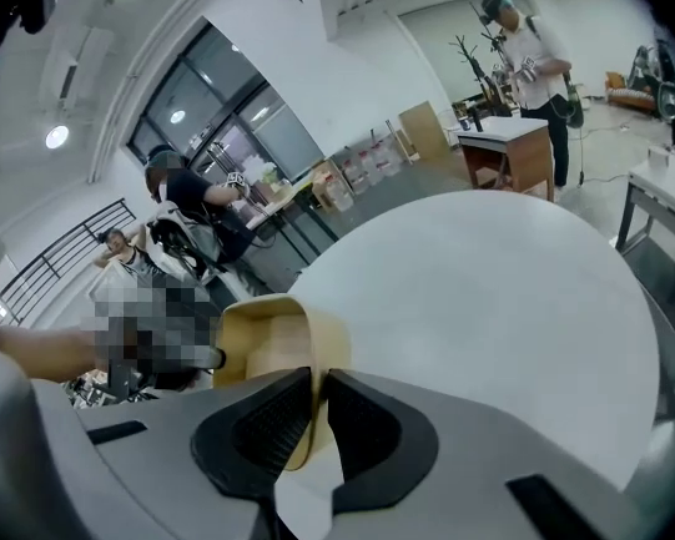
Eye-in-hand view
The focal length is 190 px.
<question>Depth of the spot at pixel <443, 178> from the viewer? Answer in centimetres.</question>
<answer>The camera sees the spot at pixel <443, 178> at a depth of 189.8 centimetres.</answer>
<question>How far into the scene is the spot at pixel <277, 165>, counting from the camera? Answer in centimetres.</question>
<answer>Along the camera's viewing axis, the spot at pixel <277, 165> is 341.7 centimetres out.</answer>
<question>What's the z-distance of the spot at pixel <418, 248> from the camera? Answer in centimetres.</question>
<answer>The camera sees the spot at pixel <418, 248> at a depth of 26.3 centimetres.</answer>
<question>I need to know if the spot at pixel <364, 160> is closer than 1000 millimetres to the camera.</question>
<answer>No</answer>
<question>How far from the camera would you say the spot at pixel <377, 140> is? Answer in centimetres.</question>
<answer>The distance from the camera to the spot at pixel <377, 140> is 262.4 centimetres.</answer>
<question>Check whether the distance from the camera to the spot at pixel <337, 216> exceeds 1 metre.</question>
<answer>Yes</answer>
